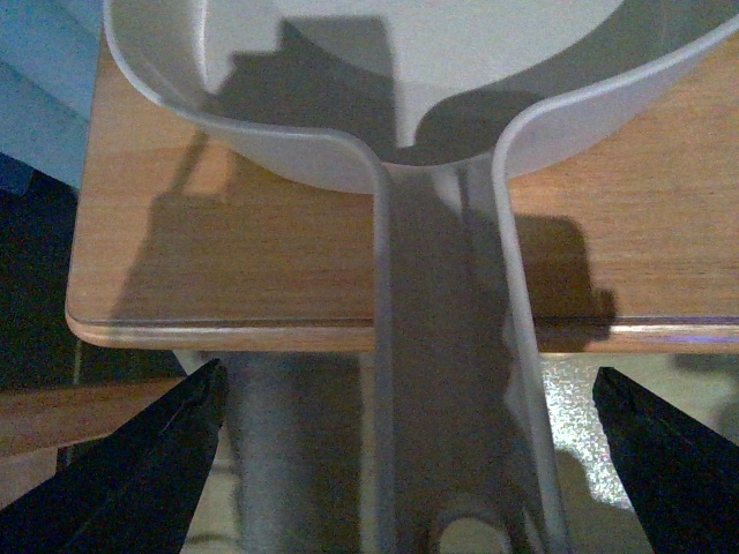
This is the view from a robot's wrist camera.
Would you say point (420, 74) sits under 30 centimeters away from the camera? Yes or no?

yes

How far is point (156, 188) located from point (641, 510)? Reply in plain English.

roughly 19.5 centimeters

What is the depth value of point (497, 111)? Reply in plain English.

It's 17.7 centimeters away.

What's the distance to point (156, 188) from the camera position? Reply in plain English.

Point (156, 188) sits about 19.3 centimeters away.

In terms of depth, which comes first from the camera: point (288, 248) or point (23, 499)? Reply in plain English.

Point (23, 499), by the look of it.

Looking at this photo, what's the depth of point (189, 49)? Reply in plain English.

Estimated at 19.5 centimeters.

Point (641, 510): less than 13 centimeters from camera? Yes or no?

yes

